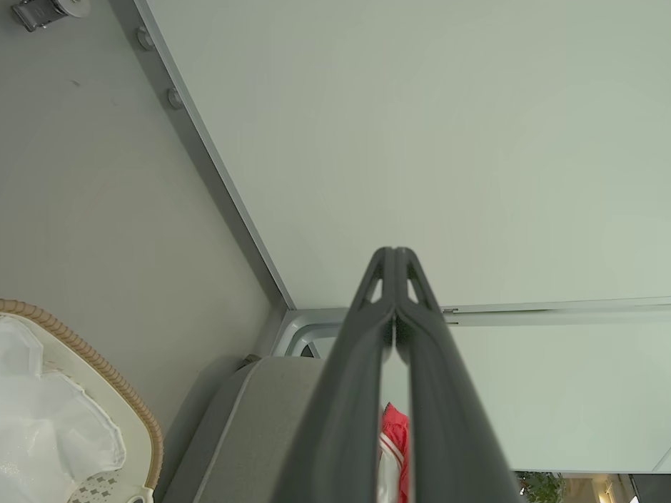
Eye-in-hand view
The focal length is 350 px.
[request] Depth order question: does pixel x=86, y=78 come after pixel x=110, y=432 going away from the camera? (yes/no)
[reply] Yes.
[request] Depth order question: does pixel x=577, y=389 come after pixel x=165, y=243 going away from the camera? (yes/no)
[reply] Yes.
[request] Depth order question: does pixel x=216, y=319 come after pixel x=618, y=434 going away from the camera? (yes/no)
[reply] No.
[request] Find the depth of pixel x=195, y=427.
[reply] Around 0.721 metres.
[request] Any idea how far pixel x=86, y=78 is from pixel x=618, y=434?
[reply] Around 1.702 metres.
[request] Using depth, how far is pixel x=165, y=243 from pixel x=216, y=319?
[reply] Around 0.213 metres.
[request] How far would I have to move to get from pixel x=110, y=432 to pixel x=195, y=427 in a straight line?
[reply] Around 0.309 metres.
